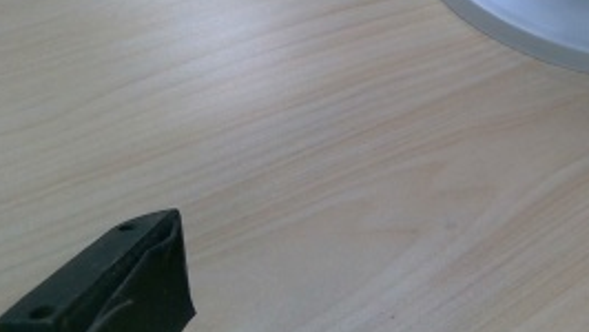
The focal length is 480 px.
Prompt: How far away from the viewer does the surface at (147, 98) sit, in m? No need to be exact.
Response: I'd say 0.23 metres.

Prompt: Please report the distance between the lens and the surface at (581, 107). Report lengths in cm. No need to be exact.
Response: Somewhere near 22 centimetres.

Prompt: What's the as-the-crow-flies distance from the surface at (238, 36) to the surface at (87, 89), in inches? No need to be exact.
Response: About 3 inches.

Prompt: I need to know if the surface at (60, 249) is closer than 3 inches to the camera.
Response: no

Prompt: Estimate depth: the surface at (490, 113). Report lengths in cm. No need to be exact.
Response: I'd say 22 centimetres.

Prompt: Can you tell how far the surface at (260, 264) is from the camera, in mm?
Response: Approximately 177 millimetres.

